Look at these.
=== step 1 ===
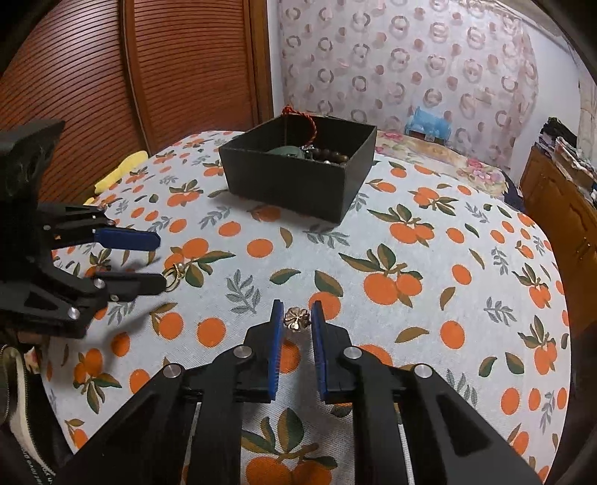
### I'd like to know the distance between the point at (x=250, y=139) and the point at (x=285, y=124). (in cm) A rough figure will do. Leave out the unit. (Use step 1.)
7

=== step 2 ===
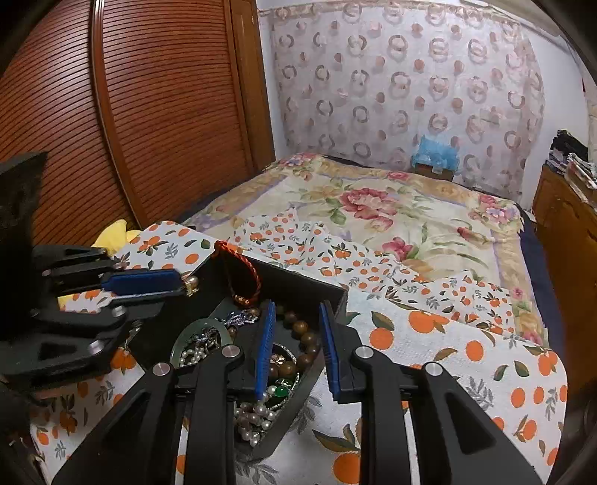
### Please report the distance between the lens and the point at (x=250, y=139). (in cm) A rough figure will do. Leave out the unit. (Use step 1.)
24

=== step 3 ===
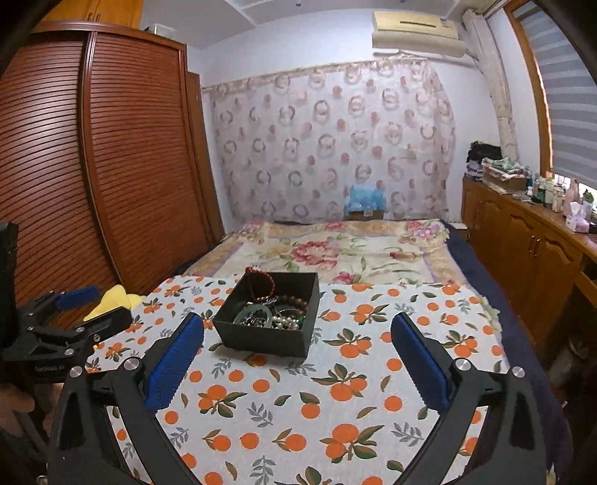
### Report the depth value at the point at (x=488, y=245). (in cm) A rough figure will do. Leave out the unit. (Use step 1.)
17

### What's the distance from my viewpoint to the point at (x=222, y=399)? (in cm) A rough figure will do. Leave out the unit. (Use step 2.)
6

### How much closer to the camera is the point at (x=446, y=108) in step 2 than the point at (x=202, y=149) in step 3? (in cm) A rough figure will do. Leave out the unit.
74

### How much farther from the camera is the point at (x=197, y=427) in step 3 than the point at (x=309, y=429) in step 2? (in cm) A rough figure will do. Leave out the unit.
6

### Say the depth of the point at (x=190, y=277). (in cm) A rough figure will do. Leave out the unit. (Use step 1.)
17

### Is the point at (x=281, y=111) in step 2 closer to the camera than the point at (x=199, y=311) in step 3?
No

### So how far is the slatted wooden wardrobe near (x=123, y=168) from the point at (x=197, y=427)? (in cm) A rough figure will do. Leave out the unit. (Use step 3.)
104

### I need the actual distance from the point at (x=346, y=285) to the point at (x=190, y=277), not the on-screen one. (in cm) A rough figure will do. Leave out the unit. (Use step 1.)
12

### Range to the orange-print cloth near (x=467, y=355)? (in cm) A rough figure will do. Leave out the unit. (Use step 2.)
15

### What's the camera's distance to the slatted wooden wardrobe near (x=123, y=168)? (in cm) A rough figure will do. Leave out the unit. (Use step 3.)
76

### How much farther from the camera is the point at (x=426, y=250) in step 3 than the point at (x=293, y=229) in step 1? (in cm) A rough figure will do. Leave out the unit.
86

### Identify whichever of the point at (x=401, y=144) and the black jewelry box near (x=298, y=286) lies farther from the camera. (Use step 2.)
point at (x=401, y=144)

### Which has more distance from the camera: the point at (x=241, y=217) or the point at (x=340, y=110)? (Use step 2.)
point at (x=340, y=110)

